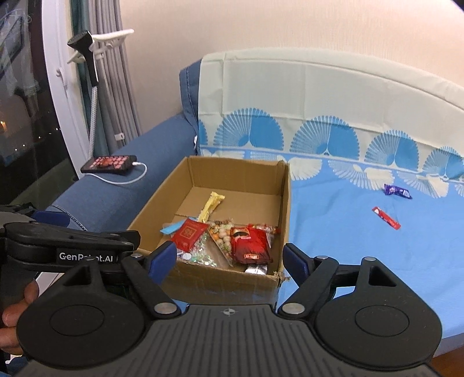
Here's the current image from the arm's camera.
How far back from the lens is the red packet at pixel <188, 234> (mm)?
~445 mm
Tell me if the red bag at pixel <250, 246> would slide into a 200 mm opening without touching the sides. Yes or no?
yes
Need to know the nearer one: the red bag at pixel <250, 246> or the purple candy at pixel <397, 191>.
the red bag
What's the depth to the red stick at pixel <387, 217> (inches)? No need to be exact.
~20 in
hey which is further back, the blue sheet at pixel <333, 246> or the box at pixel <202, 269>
the blue sheet
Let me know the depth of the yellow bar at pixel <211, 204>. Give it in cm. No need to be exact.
~53 cm
